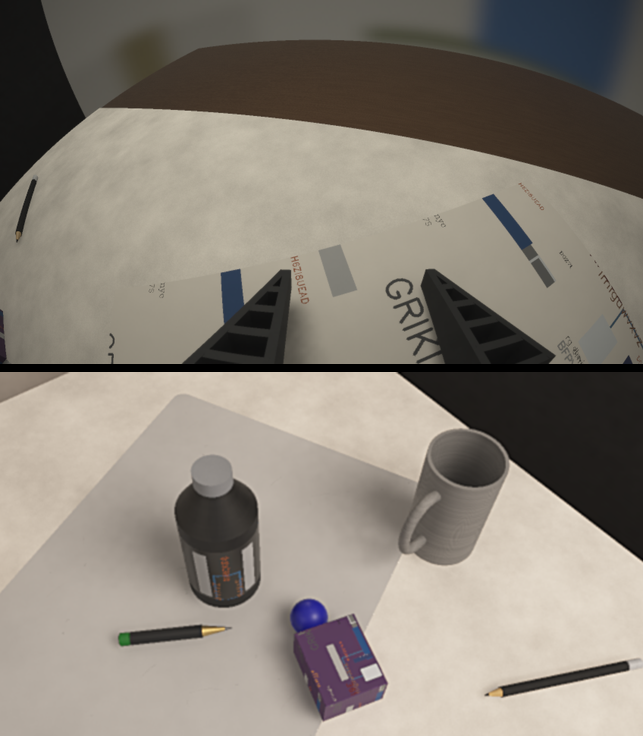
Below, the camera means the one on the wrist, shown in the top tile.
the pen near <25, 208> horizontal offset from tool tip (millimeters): 381 left
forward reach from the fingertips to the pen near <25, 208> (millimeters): 64
